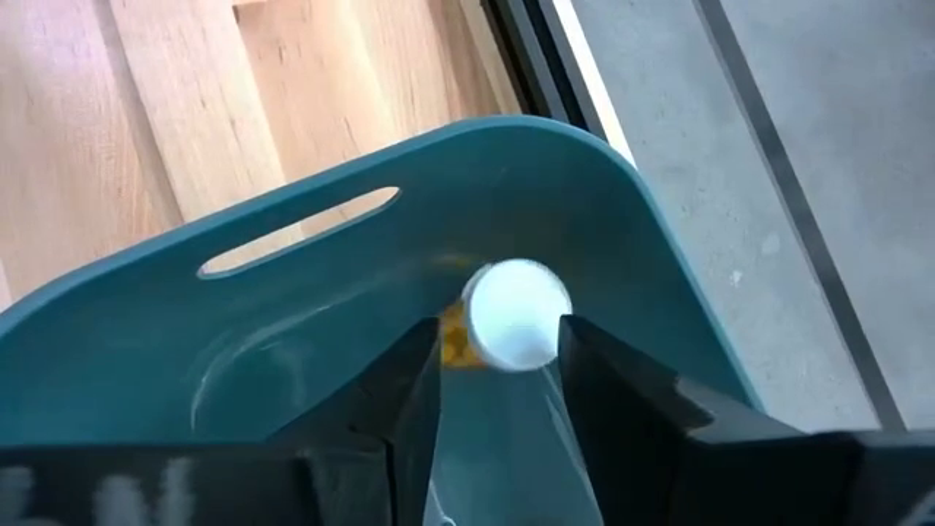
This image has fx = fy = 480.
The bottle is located 0.006m from the end effector's fingertips.
